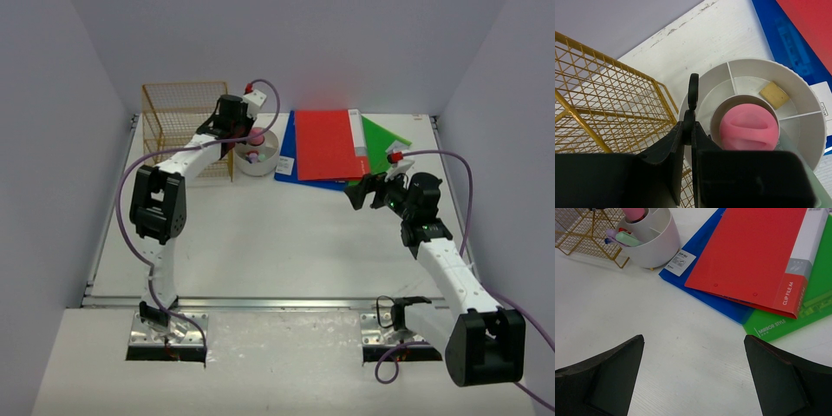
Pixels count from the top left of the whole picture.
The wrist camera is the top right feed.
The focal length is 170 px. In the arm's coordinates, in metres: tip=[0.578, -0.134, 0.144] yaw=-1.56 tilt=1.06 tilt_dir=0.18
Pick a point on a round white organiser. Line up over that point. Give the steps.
Round white organiser: at (810, 130)
Where the gripper would land: (688, 124)
Error right in the picture ≈ 0.111 m
Error up in the picture ≈ -0.005 m
Picture right, in the arm's axes = (cos(yaw), sin(yaw)) = (cos(-1.56), sin(-1.56)) = (0.011, -1.000)
Picture up, in the arm's axes = (-sin(yaw), cos(yaw)) = (1.000, 0.011)
Move = error right × picture right + error up × picture up = 0.111 × (0.011, -1.000) + (-0.005) × (1.000, 0.011) = (-0.004, -0.111) m
Target = tip + move = (0.578, -0.134) + (-0.004, -0.111) = (0.574, -0.245) m
Length of the move = √((-0.004)² + (-0.111)²) = 0.111 m
Lined up to begin with (within 0.02 m)? 0.111 ≥ 0.02, so no
